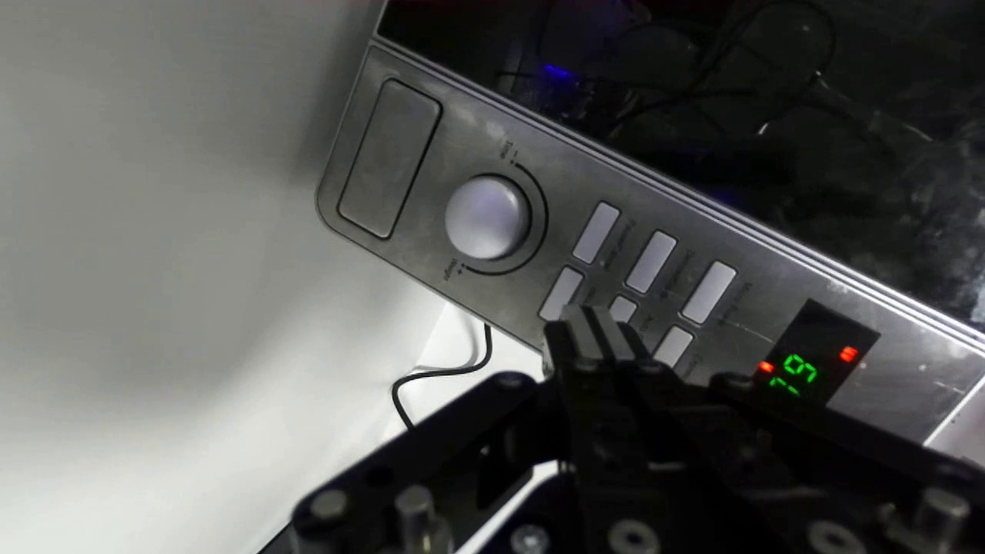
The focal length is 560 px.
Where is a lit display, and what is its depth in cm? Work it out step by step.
Location: (816, 353)
Edges: (784, 332), (845, 378)
Size in the image = √((845 − 784)² + (378 − 332)²) = 76 px
Physical size ≈ 2.4 cm
Depth = focal length × physical size ÷ size in the image = 560 × 2.4 ÷ 76 = 17.7 cm
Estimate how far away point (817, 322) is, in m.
0.186
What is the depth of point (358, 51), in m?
0.249
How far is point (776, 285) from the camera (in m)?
0.188
